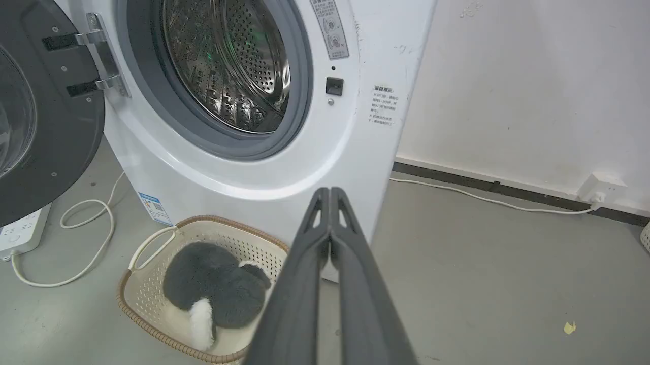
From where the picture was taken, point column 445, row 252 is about 27.6 in away.
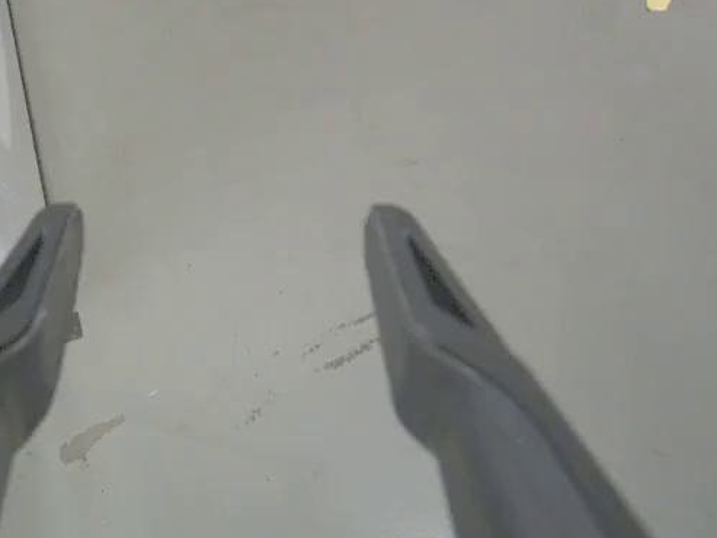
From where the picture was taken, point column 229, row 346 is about 18.7 in away.
